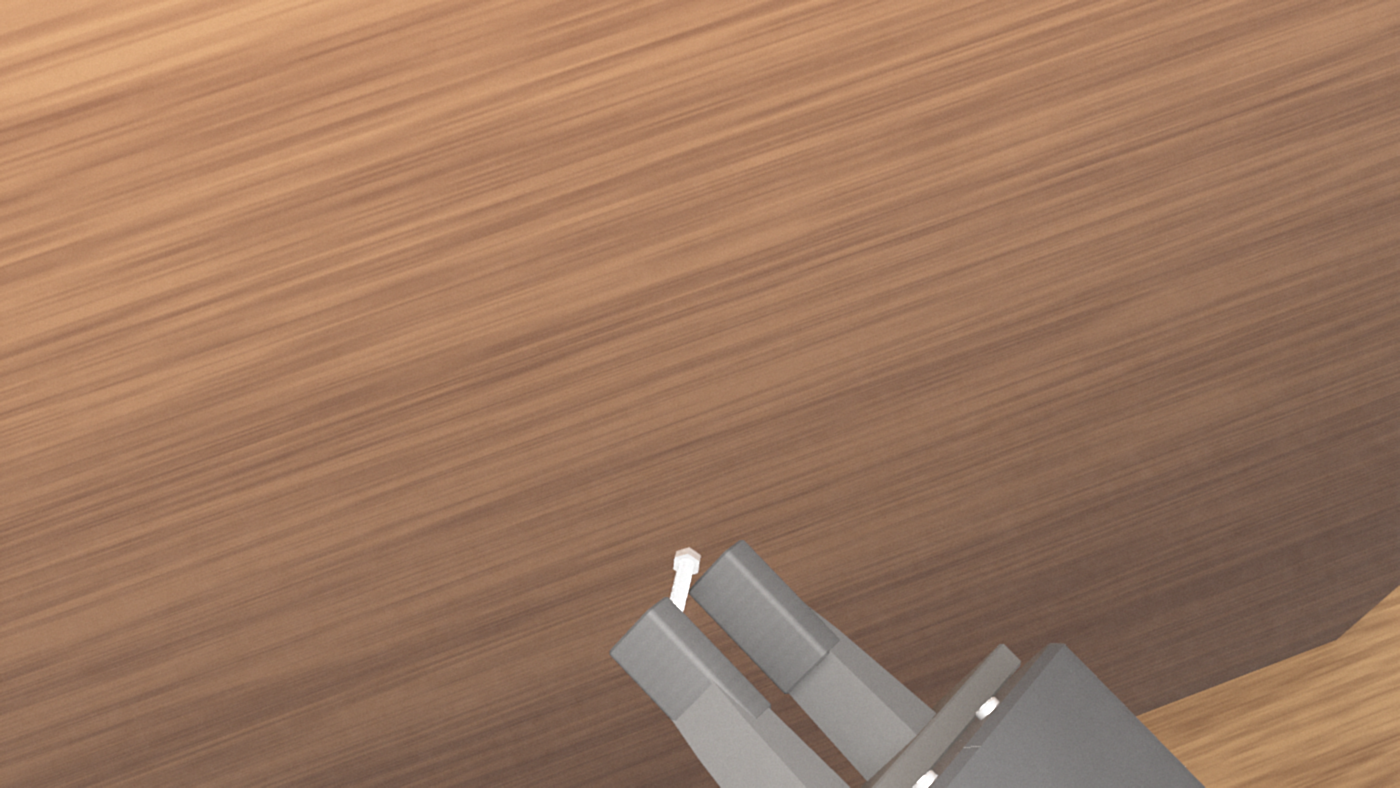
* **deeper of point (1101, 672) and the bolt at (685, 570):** point (1101, 672)
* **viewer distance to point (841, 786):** 40.3 centimeters
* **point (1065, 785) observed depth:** 40.8 centimeters
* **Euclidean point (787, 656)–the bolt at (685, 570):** 2.6 centimeters
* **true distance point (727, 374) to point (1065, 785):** 20.8 centimeters
